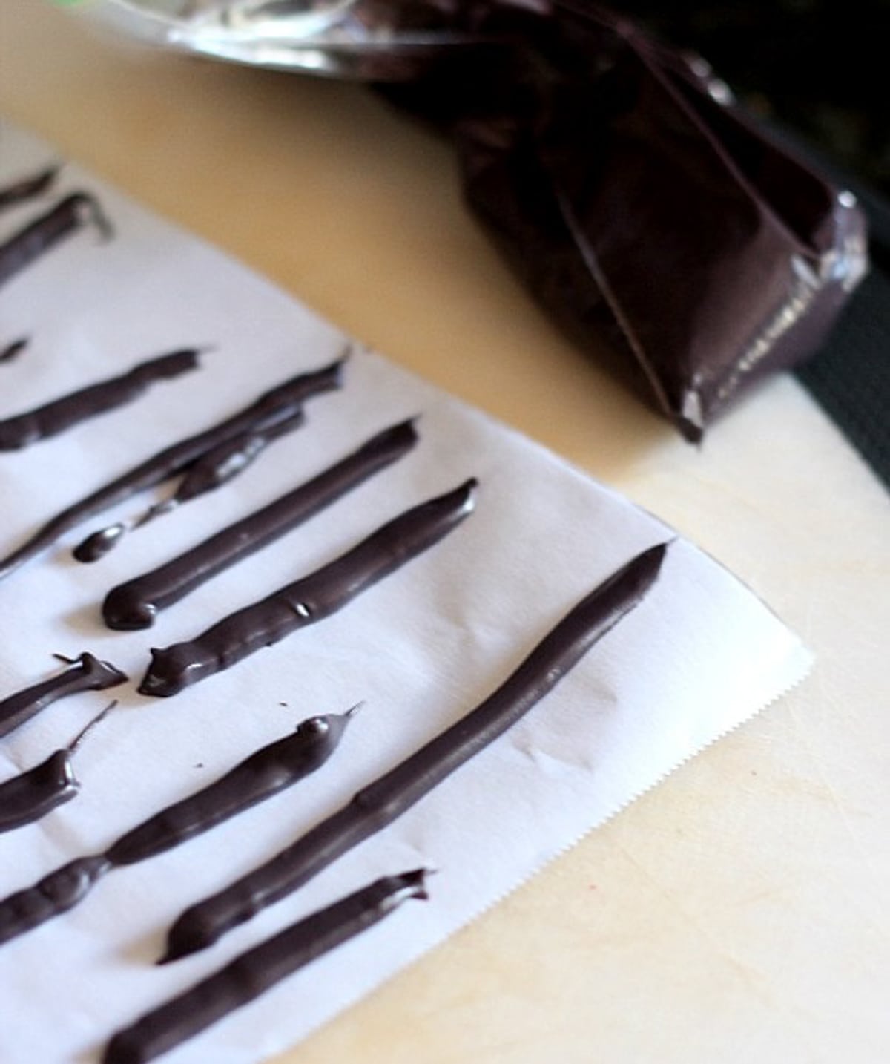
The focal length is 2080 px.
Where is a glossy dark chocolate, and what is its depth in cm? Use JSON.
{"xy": [419, 765], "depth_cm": 31.2}
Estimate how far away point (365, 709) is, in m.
0.320
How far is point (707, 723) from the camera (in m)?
0.319
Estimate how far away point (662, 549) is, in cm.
33.7
